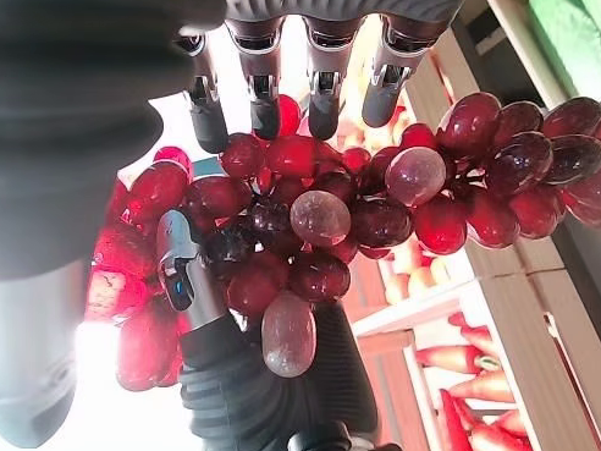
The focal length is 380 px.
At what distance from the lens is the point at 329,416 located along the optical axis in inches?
6.65

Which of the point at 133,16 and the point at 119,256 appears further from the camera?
the point at 119,256

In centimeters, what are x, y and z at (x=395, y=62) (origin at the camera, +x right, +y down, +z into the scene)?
(3.2, -5.5, 13.2)

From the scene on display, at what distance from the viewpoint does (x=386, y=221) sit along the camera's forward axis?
143mm

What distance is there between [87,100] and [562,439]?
0.408 meters

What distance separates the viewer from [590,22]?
46.3cm

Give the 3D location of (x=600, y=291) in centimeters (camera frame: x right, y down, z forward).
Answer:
(31.0, 6.8, 40.3)

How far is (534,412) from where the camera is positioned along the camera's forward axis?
0.319 m

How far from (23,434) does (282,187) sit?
0.111 metres

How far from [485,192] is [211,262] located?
0.356 ft

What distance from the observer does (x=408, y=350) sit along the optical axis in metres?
0.692

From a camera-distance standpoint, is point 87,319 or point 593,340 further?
point 593,340

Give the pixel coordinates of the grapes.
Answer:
(418, 197)

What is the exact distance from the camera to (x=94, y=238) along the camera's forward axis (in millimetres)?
71

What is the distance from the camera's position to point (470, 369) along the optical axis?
1.764ft

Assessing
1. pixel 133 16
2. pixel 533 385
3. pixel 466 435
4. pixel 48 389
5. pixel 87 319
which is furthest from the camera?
pixel 466 435

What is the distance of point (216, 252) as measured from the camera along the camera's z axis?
0.157 meters

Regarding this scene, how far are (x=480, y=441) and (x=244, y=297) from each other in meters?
0.471
